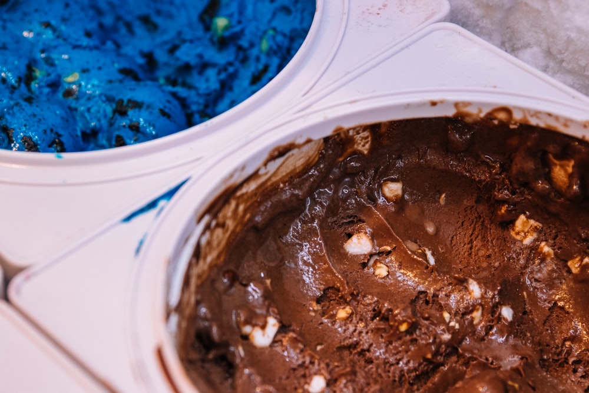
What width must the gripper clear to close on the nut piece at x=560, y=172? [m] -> Just about 0.010 meters.
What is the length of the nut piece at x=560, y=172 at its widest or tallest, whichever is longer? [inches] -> Roughly 0.6 inches at its longest.
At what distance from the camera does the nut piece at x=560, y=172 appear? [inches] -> Its depth is about 10.7 inches.
